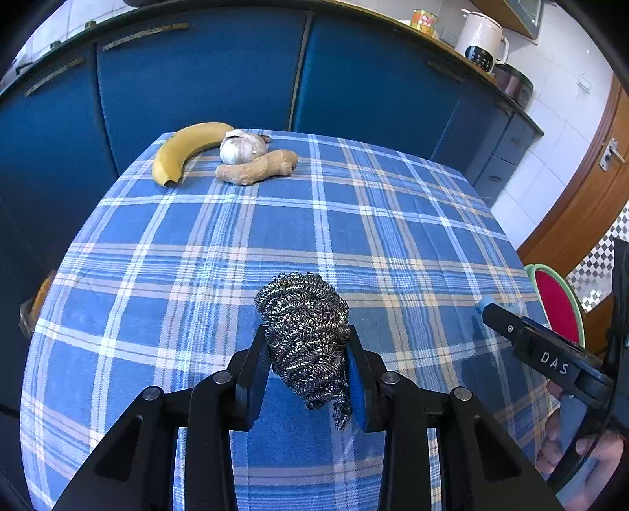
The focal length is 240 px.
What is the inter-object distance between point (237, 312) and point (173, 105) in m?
0.41

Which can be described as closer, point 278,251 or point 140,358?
point 140,358

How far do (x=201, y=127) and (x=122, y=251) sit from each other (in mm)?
188

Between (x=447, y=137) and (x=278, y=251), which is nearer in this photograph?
(x=278, y=251)

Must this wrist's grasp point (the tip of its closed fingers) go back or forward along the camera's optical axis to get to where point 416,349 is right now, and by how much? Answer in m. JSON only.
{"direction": "forward", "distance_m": 0.023}

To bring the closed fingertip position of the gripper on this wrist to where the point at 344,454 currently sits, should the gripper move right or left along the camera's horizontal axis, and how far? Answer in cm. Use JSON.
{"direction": "right", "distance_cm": 2.0}

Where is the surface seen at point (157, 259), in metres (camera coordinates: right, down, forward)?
(-0.119, -0.007, 0.164)

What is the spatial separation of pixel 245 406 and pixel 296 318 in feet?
0.15

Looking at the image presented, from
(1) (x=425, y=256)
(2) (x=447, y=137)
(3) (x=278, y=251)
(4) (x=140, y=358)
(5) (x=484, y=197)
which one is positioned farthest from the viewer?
(5) (x=484, y=197)

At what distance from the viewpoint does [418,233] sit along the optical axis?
0.760 ft

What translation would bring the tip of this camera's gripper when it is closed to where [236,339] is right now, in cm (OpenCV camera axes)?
(-4.4, 0.9, 1.0)

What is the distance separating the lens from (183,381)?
0.12m

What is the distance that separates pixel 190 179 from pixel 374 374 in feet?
0.83

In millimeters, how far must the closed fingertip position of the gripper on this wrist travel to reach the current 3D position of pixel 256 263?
72

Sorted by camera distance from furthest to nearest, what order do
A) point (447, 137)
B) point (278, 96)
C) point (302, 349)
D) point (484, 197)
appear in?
point (484, 197)
point (447, 137)
point (278, 96)
point (302, 349)

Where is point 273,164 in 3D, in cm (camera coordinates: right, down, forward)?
(-3.8, -10.9, 23.4)

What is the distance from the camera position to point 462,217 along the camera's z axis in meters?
0.27

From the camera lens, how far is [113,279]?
0.476 ft

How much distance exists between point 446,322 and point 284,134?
0.32 meters

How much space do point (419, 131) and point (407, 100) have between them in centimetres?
11.8

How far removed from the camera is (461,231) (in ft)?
0.82

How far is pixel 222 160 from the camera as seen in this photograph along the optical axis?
9.60 inches

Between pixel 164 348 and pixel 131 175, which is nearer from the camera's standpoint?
pixel 164 348

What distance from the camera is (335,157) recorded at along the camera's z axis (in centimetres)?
29.6

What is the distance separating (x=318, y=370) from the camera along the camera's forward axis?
9.0 cm

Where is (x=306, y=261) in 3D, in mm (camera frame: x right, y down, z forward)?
(-2, -6, 186)

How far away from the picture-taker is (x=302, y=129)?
45.4cm
